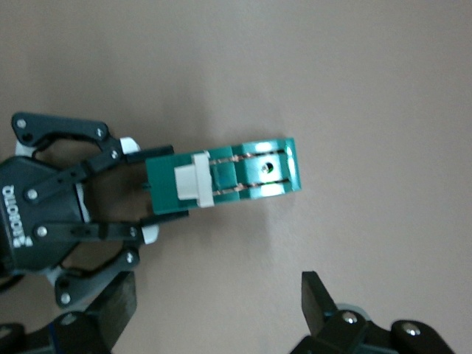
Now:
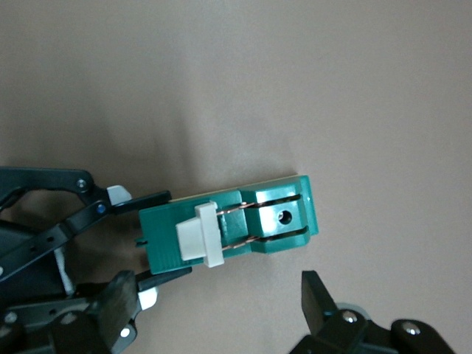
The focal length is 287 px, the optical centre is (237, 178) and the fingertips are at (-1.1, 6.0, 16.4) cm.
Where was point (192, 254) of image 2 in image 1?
[186, 194]
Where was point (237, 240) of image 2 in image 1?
[226, 187]
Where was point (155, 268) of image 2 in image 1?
[156, 207]
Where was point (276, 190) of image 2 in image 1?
[261, 144]
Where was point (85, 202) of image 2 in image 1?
[102, 149]
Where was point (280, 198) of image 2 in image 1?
[264, 151]
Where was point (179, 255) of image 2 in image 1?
[176, 195]
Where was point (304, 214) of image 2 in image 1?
[286, 168]
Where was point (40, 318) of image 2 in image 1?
[64, 236]
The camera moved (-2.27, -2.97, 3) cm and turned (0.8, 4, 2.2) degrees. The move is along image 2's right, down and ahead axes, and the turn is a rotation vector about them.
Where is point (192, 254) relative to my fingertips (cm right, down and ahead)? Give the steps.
Same point in image 1: (186, 194)
Lens distortion: small
With the camera's turn undone = (186, 194) rotated by (-0.8, -4, -2.2) degrees = (166, 201)
Disparity in y = 201 - 254 = -53 px
Pixels from centre = 201 - 178 = 23 px
Depth = (focal length * move down - pixels from centre * move ahead) / disparity = (287 * (-2.97) - 23 * 3) / (-53) = (-852.39 - 69) / (-53) = -921.39 / (-53) = 17.4 cm
Right of the camera = (x - centre x) * depth / focal length = (192 - 237) * 17.4 / 287 = -2.7 cm
Down from the camera = (y - centre y) * depth / focal length = (254 - 178) * 17.4 / 287 = 4.6 cm
Offset = (right, down, depth) - fingertips = (-2.7, 4.6, 17.4) - (-1.1, 6.0, 16.4) = (-1.6, -1.4, 1.0) cm
If I closed now, would that point be between the fingertips? maybe
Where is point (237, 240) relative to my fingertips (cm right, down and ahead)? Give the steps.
Same point in image 1: (226, 187)
Lens distortion: small
With the camera's turn undone = (226, 187) rotated by (-0.8, -4, -2.2) degrees = (206, 192)
Disparity in y = 192 - 240 = -48 px
Pixels from centre = 192 - 178 = 14 px
Depth = (focal length * move down - pixels from centre * move ahead) / disparity = (287 * (-2.97) - 14 * 3) / (-48) = (-852.39 - 42) / (-48) = -894.39 / (-48) = 18.6 cm
Right of the camera = (x - centre x) * depth / focal length = (237 - 237) * 18.6 / 287 = 0.0 cm
Down from the camera = (y - centre y) * depth / focal length = (240 - 178) * 18.6 / 287 = 4.0 cm
Offset = (right, down, depth) - fingertips = (0.0, 4.0, 18.6) - (-1.1, 6.0, 16.4) = (1.1, -2.0, 2.2) cm
If I closed now, would that point be between the fingertips? no
